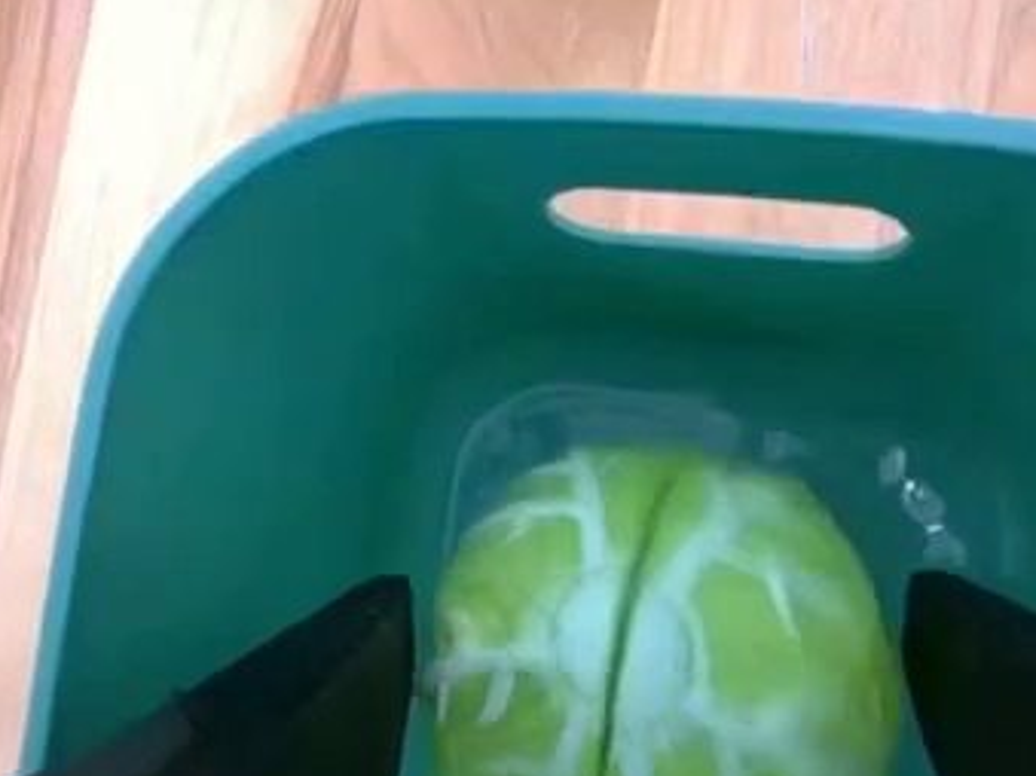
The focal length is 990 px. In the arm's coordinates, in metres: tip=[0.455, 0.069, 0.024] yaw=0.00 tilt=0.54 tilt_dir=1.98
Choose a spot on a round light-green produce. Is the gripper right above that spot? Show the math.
Round light-green produce: at (661, 673)
Spot straight below the gripper: (655, 613)
Offset right in the image ≈ 0.003 m
Offset up in the image ≈ -0.005 m
Image right, in the arm's axes = (cos(yaw), sin(yaw)) = (cos(0.00), sin(0.00)) = (1.000, 0.000)
Image up, in the arm's axes = (-sin(yaw), cos(yaw)) = (0.000, 1.000)
Move = offset right * image right + offset up * image up = 0.003 * (1.000, 0.000) + (-0.005) * (0.000, 1.000) = (0.003, -0.005) m
Target = tip + move = (0.455, 0.069) + (0.003, -0.005) = (0.458, 0.064) m
Length of the move = sqrt(0.003^2 + (-0.005)^2) = 0.006 m
Lined up (within 0.02 m)? 0.006 < 0.02, so yes
